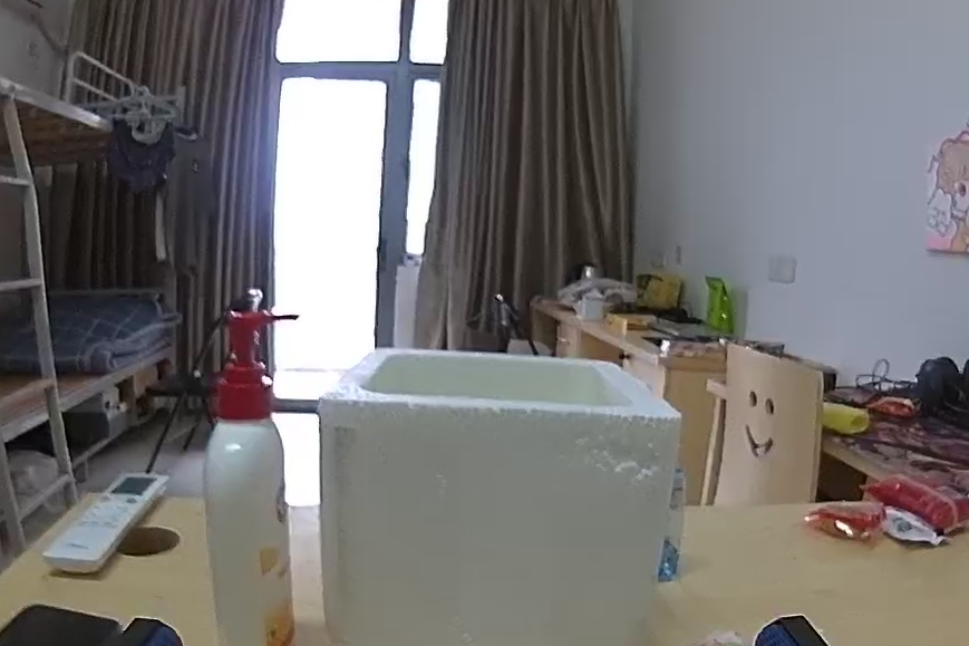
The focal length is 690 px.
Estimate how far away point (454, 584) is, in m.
0.333
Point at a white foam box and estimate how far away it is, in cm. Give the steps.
Pixel: (495, 499)
Edge pixels: (322, 516), (665, 535)
Apparent size = sqrt((665 - 322)**2 + (535 - 516)**2) = 344 px
Physical size ~ 16.8 cm
Distance = focal length * physical size / apparent size = 690 * 16.8 / 344 = 33.7 cm
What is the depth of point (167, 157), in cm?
266.1
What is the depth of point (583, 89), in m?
3.499
